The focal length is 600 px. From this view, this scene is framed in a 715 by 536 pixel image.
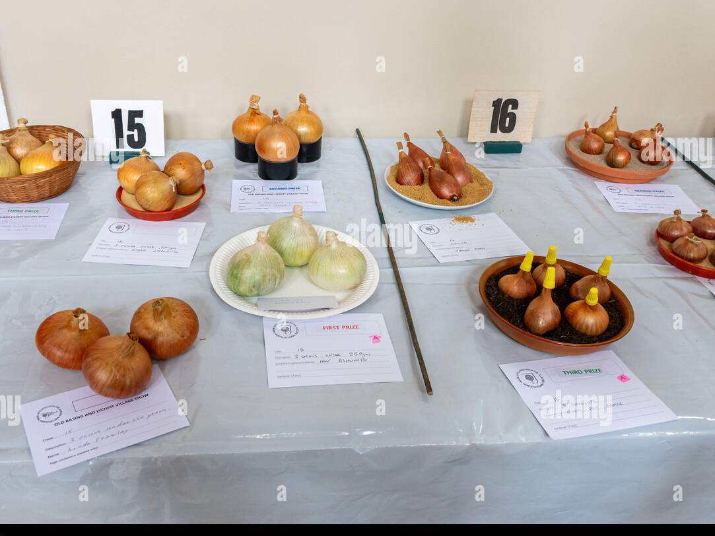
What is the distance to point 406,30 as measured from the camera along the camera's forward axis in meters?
1.48

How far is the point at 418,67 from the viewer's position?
5.07 ft

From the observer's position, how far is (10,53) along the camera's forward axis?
143cm

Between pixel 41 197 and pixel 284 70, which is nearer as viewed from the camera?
pixel 41 197

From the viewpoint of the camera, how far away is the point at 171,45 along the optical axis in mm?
1449

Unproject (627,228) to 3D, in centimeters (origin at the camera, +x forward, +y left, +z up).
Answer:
(127, -58, 8)

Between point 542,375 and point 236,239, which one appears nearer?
point 542,375

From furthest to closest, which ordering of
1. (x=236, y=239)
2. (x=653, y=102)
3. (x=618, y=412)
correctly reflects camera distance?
(x=653, y=102), (x=236, y=239), (x=618, y=412)

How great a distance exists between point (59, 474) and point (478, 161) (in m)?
1.16

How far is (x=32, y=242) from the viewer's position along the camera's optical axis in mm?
1122

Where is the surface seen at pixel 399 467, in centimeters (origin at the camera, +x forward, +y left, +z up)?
(82, -6, -27)

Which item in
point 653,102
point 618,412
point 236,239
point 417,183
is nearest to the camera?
point 618,412

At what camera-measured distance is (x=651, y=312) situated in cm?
103

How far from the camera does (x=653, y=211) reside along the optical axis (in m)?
1.33

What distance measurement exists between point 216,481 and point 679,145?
1504 mm

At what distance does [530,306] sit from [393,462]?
32 centimetres

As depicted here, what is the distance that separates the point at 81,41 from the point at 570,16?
1.20 m

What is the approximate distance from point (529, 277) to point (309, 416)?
0.42 m

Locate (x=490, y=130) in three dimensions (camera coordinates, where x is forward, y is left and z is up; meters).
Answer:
(1.53, -0.34, 0.36)

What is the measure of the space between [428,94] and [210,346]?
0.98m

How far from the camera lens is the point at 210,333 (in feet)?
3.07

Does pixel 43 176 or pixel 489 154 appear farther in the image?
pixel 489 154

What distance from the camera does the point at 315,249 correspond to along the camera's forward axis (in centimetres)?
106
